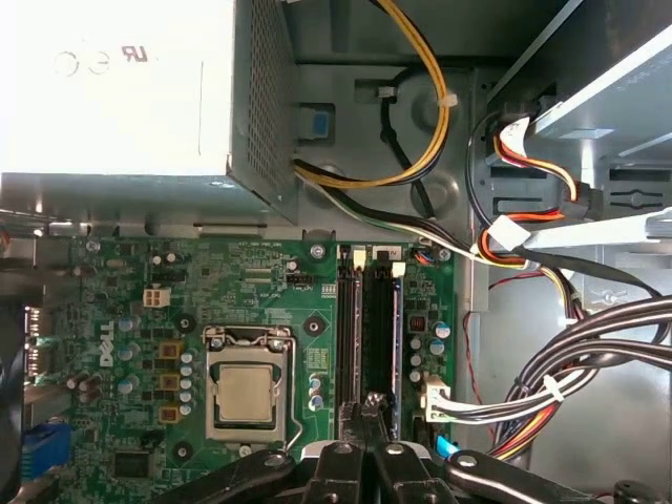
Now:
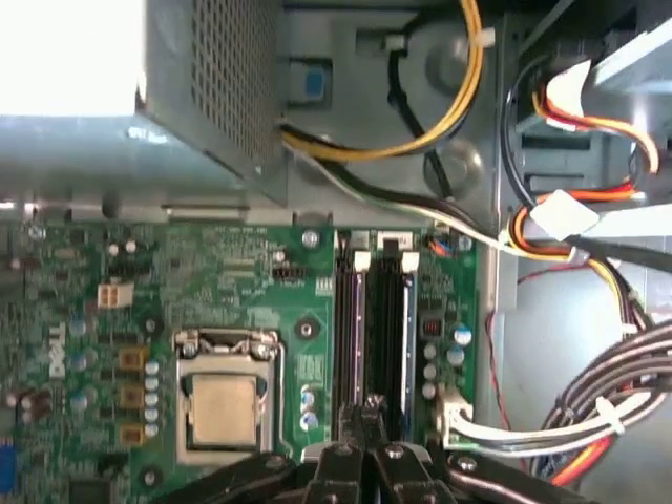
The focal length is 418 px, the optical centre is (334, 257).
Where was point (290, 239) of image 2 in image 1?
[300, 252]
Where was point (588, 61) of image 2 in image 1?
[527, 117]
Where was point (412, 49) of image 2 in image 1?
[400, 97]
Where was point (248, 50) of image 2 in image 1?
[274, 113]
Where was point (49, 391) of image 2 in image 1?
[100, 378]
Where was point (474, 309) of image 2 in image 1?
[452, 309]
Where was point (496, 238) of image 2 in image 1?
[468, 251]
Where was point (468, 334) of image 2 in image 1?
[448, 330]
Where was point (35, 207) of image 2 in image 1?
[89, 225]
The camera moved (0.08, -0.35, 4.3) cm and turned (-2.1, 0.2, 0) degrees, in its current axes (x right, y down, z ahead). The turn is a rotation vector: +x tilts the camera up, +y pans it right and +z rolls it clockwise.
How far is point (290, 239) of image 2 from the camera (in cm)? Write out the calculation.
In image 1: (300, 252)
Lens distortion: small
Without the rotation = (300, 252) rotated by (2.1, -0.2, 0) degrees = (298, 237)
Disparity in x = 298 - 290 = 8 px, too small to triangulate
Estimated depth ~ 20.0 cm
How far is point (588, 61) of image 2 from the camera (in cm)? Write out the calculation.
In image 1: (527, 117)
Lens distortion: small
Without the rotation = (527, 117) rotated by (2.1, -0.2, 0) degrees = (528, 100)
Disparity in x = 528 - 588 = -60 px
Pixels from centre = 528 - 334 = 194 px
Depth = (focal length * move right - pixels from centre * move ahead) / disparity = (418 * 0.08 - 194 * 4.3) / (-60) = (33.44 - 834.2) / (-60) = -800.76 / (-60) = 13.3 cm
